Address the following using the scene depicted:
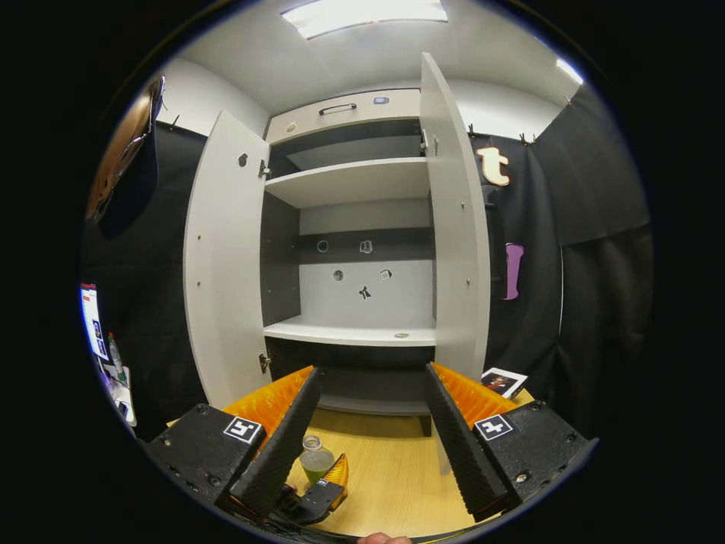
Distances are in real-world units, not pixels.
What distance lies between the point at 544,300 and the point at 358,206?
2.983 ft

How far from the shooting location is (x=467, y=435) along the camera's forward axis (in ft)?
0.194

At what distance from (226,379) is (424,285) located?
0.659m

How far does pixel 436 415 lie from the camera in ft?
0.330

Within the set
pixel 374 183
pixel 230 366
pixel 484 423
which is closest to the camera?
pixel 484 423

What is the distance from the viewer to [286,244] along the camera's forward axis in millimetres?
750

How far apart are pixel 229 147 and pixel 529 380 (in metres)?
1.530

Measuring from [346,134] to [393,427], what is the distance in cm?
95.3

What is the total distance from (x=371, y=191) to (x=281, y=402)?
0.696m

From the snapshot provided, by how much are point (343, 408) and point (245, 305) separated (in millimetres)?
394

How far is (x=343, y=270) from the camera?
81.2 centimetres

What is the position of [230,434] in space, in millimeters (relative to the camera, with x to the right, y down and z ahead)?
(-53, 70, 52)

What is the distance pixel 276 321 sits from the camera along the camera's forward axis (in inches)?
26.14

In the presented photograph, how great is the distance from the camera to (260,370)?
523mm

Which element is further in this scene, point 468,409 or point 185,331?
point 185,331

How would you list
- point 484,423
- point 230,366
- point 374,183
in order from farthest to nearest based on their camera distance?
1. point 374,183
2. point 230,366
3. point 484,423

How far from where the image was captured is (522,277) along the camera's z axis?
782 mm

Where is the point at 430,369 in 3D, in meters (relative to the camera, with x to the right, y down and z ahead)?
(0.044, 0.071, 0.130)

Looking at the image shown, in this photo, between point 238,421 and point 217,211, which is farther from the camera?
point 217,211

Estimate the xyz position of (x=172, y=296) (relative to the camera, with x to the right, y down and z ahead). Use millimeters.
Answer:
(-727, 83, 621)

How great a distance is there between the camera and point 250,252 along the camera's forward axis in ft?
1.815

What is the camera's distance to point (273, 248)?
26.42 inches

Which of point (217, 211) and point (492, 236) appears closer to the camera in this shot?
point (217, 211)
